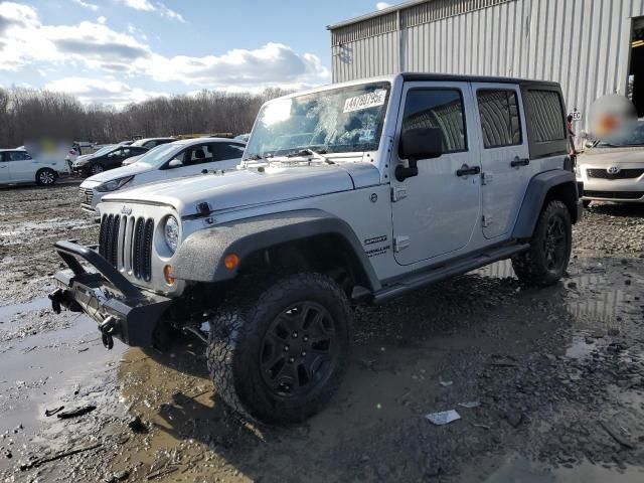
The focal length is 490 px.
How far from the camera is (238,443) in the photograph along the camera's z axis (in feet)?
8.98

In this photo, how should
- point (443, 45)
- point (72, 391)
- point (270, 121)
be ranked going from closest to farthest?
1. point (72, 391)
2. point (270, 121)
3. point (443, 45)

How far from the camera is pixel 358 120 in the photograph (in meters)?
3.54

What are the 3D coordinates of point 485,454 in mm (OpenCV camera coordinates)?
(852, 1109, 2547)

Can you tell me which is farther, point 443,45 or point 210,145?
point 443,45

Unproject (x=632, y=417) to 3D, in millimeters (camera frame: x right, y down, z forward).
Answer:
(1775, 1004, 2795)

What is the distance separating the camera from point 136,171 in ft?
30.9

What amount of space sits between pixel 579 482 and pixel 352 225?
1810 millimetres

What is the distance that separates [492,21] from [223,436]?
15.6 m

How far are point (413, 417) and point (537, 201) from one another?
2.63 m

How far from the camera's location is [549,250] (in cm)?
505

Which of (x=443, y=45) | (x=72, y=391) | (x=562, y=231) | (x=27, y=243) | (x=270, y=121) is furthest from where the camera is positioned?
(x=443, y=45)

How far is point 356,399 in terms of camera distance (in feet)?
10.3

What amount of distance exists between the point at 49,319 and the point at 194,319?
9.28 ft

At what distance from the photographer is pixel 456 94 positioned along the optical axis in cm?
398

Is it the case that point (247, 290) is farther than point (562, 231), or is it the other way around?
point (562, 231)

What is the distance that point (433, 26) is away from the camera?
646 inches

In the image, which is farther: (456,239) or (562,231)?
(562,231)

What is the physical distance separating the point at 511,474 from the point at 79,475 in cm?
220

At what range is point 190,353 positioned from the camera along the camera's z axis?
3945 millimetres

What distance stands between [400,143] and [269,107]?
1.60m

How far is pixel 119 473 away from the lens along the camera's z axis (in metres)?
2.55

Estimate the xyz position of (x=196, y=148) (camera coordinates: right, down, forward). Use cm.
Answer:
(-253, -188, 988)
